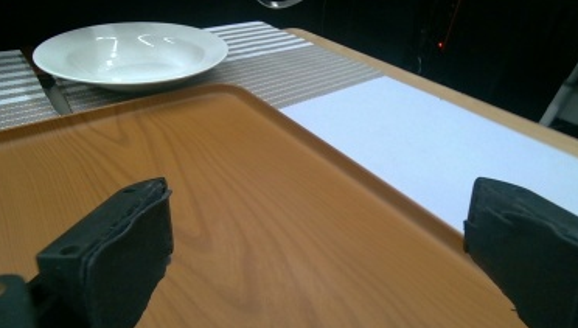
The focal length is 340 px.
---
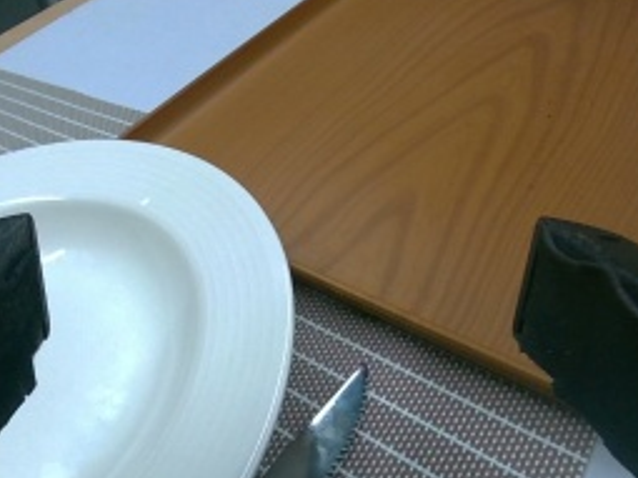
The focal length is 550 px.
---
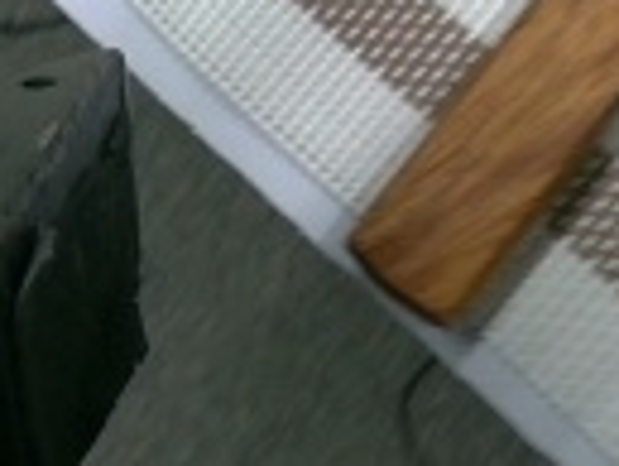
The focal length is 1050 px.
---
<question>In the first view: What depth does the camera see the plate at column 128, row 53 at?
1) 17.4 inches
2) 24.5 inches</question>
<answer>1) 17.4 inches</answer>
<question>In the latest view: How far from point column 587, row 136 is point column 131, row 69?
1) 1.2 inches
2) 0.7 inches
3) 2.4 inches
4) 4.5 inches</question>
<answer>3) 2.4 inches</answer>
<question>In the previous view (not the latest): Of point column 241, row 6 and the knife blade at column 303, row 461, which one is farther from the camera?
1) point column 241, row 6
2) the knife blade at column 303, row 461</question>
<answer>1) point column 241, row 6</answer>
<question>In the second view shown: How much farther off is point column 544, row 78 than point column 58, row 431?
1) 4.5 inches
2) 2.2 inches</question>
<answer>1) 4.5 inches</answer>
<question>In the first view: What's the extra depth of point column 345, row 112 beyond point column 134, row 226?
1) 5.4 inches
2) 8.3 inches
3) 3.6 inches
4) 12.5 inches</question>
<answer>4) 12.5 inches</answer>
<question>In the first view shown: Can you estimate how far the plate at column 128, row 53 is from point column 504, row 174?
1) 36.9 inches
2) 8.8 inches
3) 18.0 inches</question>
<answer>3) 18.0 inches</answer>
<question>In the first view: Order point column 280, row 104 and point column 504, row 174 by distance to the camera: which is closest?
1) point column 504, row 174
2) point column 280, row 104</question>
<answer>1) point column 504, row 174</answer>
